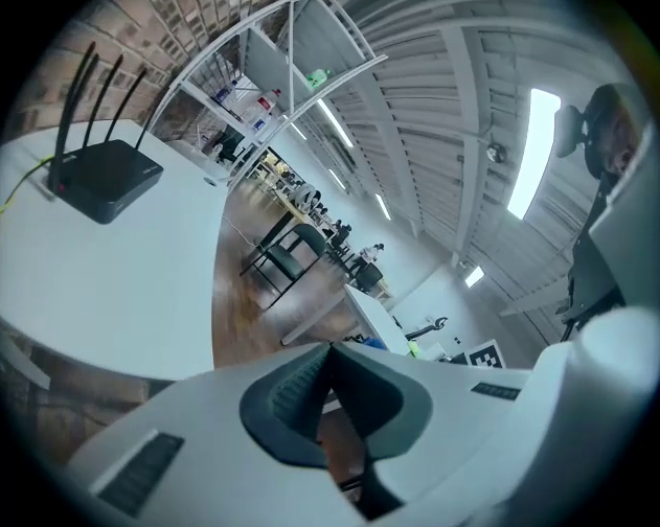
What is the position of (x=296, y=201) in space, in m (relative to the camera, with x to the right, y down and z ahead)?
(-0.480, -0.894, 2.131)

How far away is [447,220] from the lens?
10.626 ft

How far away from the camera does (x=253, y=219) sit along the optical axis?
2699mm

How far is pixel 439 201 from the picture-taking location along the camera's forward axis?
2992mm

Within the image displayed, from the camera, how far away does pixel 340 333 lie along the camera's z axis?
210.1 centimetres

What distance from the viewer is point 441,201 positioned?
2920 mm

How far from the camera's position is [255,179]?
4.045 metres

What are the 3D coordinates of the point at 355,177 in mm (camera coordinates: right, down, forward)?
(713, -2446, 4071)

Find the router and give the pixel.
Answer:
(105, 175)

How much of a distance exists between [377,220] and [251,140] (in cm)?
403.0

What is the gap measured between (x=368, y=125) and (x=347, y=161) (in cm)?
121.9

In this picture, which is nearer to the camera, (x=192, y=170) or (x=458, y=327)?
(x=192, y=170)

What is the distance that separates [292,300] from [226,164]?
3436 mm

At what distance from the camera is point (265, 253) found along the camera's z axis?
55.58 inches

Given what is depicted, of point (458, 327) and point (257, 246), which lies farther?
point (458, 327)

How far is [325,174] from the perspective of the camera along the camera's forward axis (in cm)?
426.7

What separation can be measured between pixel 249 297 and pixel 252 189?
3.802m

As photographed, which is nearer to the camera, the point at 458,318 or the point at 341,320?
the point at 341,320
